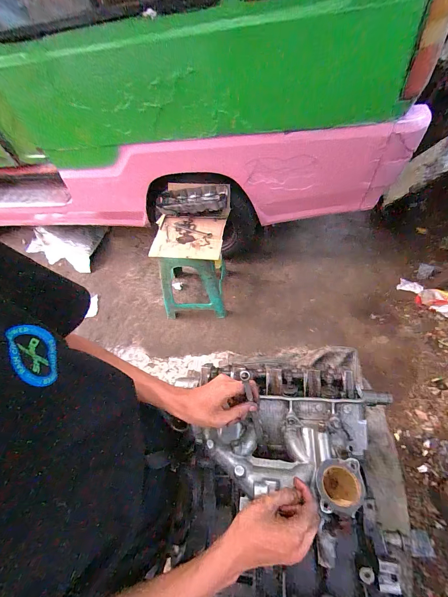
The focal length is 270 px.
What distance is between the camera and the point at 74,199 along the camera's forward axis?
1.470 metres

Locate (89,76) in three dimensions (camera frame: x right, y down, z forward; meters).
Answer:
(-0.457, -0.754, 0.924)

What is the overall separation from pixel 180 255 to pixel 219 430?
80.3cm

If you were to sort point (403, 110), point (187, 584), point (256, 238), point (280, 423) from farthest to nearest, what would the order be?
1. point (256, 238)
2. point (403, 110)
3. point (280, 423)
4. point (187, 584)

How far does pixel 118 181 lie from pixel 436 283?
1742mm

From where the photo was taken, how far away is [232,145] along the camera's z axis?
1.054m

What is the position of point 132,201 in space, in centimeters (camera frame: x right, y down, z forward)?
(-47.0, -50.1, 140.3)

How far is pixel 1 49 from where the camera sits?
35.68 inches

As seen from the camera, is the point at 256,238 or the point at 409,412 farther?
the point at 256,238

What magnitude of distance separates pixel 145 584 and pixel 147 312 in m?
1.297

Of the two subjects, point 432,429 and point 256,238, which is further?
point 256,238

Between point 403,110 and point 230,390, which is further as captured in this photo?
point 403,110

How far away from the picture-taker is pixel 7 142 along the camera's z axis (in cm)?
134.3

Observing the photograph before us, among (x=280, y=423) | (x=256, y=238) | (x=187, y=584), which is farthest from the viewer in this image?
(x=256, y=238)

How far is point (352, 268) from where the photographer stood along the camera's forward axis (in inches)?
63.53

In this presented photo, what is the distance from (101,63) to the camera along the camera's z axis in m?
0.885

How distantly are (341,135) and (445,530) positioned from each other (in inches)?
56.50

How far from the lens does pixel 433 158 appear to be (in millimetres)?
1488

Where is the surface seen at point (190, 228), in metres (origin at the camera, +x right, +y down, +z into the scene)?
(-0.150, -0.313, 1.225)

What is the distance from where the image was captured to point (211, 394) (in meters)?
0.421

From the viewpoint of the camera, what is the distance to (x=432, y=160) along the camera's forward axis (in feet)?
4.906

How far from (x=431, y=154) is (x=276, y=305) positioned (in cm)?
118.9

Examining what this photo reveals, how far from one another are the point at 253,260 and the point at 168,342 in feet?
2.275
